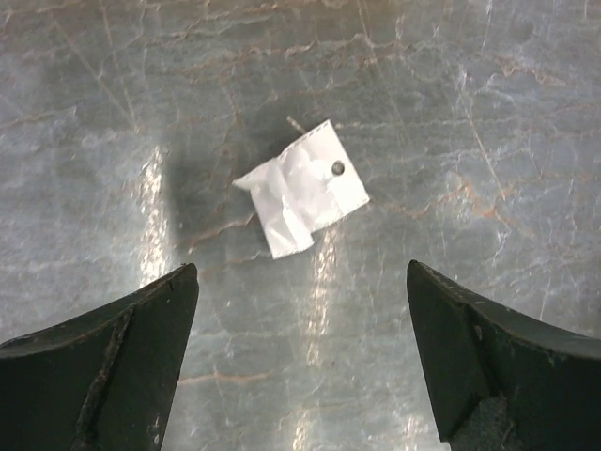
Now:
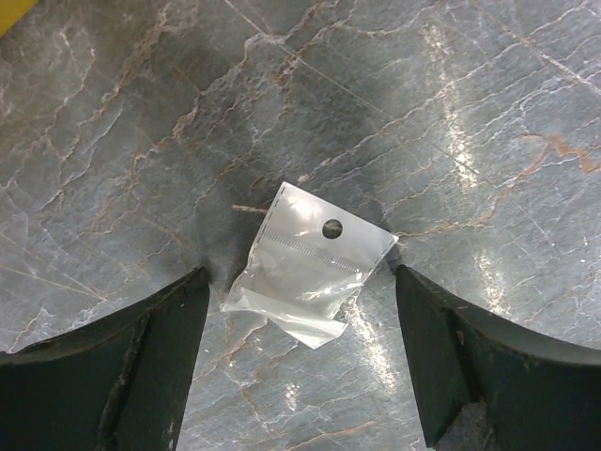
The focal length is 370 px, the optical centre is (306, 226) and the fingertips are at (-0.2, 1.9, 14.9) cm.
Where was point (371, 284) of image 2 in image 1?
[341, 225]
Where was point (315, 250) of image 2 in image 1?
[322, 176]
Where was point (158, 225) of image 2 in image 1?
[230, 99]
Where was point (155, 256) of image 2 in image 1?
[208, 120]
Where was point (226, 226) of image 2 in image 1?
[273, 128]
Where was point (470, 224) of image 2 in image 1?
[410, 214]
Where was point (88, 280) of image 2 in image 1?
[140, 107]
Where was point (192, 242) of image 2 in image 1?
[243, 125]
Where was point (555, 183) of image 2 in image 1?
[459, 212]
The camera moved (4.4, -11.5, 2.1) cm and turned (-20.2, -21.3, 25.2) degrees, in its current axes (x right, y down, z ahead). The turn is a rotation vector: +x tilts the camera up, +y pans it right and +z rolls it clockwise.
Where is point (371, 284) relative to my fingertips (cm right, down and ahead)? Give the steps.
Same point in image 1: (341, 225)
Lens distortion: small
Corrected for the turn = (341, 225) rotated by (20.2, 21.3, -25.2) degrees = (460, 31)
Shift in y = 31 - 284 = -253 px
Pixels from centre = 31 - 226 = -195 px
Depth = (focal length * move down - pixels from centre * move ahead) / shift = (370 * (-11.5) - (-195) * 2.1) / (-253) = (-4255 - (-409.5)) / (-253) = -3845.5 / (-253) = 15.2 cm
Right of the camera = (x - centre x) * depth / focal length = (371 - 306) * 15.2 / 370 = 2.7 cm
Down from the camera = (y - centre y) * depth / focal length = (284 - 226) * 15.2 / 370 = 2.4 cm
Offset = (right, down, depth) - fingertips = (2.7, 2.4, 15.2) - (-0.2, 1.9, 14.9) = (2.9, 0.5, 0.3) cm
Would closing now pinch that exact spot? maybe
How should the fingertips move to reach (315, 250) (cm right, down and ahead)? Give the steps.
Same point in image 1: (322, 176)
Lens distortion: small
Corrected for the turn = (322, 176) rotated by (20.2, 21.3, -25.2) degrees = (415, -15)
Shift in y = -15 - 250 = -265 px
Pixels from centre = -15 - 226 = -241 px
Depth = (focal length * move down - pixels from centre * move ahead) / shift = (370 * (-11.5) - (-241) * 2.1) / (-265) = (-4255 - (-506.1)) / (-265) = -3748.9 / (-265) = 14.1 cm
Right of the camera = (x - centre x) * depth / focal length = (315 - 306) * 14.1 / 370 = 0.3 cm
Down from the camera = (y - centre y) * depth / focal length = (250 - 226) * 14.1 / 370 = 0.9 cm
Offset = (right, down, depth) - fingertips = (0.3, 0.9, 14.1) - (-0.2, 1.9, 14.9) = (0.5, -1.0, -0.8) cm
Would closing now pinch that exact spot? maybe
